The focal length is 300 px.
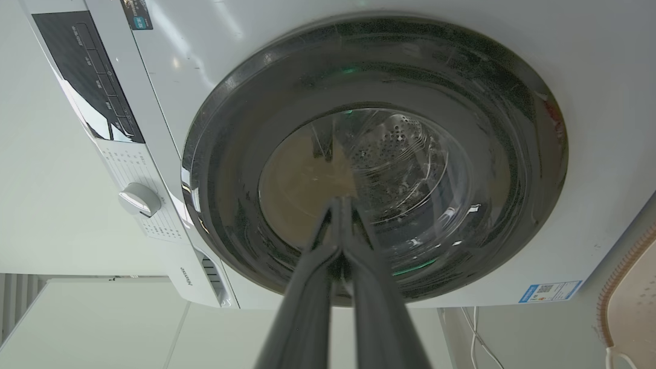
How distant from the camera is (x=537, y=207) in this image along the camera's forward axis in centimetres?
40.0

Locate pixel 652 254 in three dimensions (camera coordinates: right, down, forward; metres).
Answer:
(0.399, 0.086, 0.339)

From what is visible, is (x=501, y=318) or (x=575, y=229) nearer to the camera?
(x=575, y=229)

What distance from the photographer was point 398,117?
388 millimetres

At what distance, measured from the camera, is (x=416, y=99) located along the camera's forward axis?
1.045 ft

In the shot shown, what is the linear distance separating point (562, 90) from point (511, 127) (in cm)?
9.0

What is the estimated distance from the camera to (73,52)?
35.5cm

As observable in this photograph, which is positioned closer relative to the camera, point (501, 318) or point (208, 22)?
point (208, 22)

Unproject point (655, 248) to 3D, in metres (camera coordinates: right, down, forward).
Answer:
(0.395, 0.077, 0.332)

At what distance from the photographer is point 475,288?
23.23 inches

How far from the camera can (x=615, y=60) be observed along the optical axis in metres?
0.326

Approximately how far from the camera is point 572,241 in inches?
20.16

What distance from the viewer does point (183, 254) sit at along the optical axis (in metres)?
0.533

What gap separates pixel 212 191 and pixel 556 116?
41.9cm

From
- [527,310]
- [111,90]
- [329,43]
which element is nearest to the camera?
[329,43]

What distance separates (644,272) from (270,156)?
507 mm

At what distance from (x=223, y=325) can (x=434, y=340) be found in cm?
102.4

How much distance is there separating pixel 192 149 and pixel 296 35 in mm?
176

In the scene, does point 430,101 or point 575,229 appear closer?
point 430,101

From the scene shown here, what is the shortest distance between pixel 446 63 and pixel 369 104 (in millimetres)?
85

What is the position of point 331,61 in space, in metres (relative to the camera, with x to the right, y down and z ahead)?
(0.003, -0.118, 0.288)

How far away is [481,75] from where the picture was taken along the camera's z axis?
0.291 meters

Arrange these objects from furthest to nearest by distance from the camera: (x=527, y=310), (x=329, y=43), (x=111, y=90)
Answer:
(x=527, y=310)
(x=111, y=90)
(x=329, y=43)
